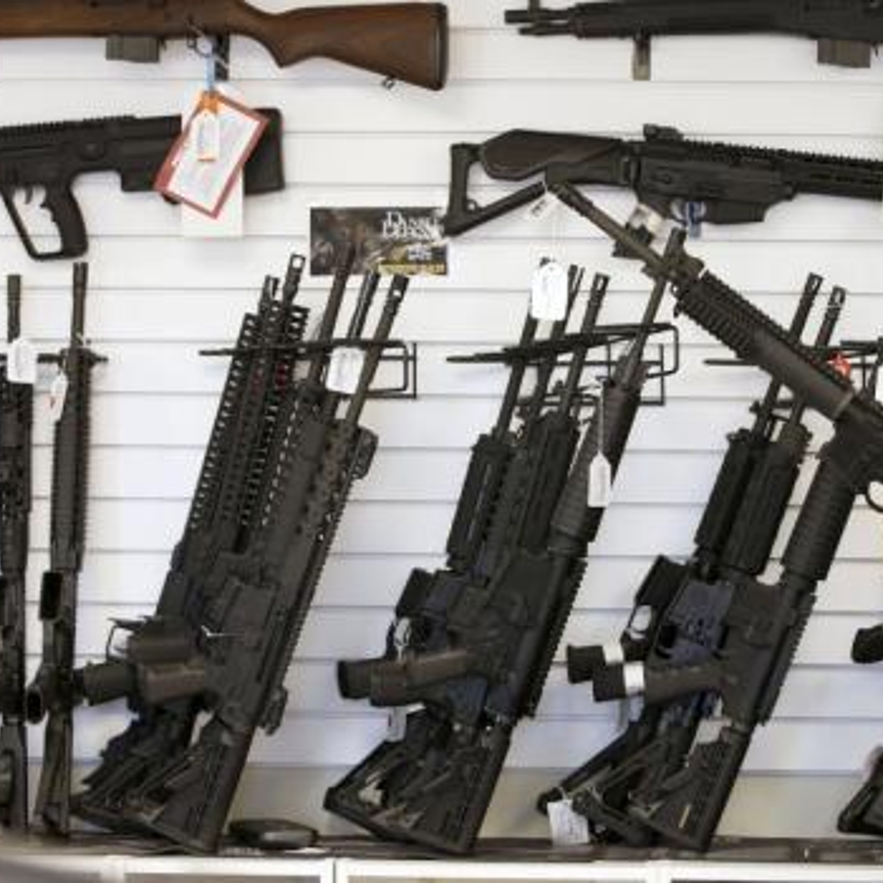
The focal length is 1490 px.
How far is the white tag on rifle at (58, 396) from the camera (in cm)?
370.7
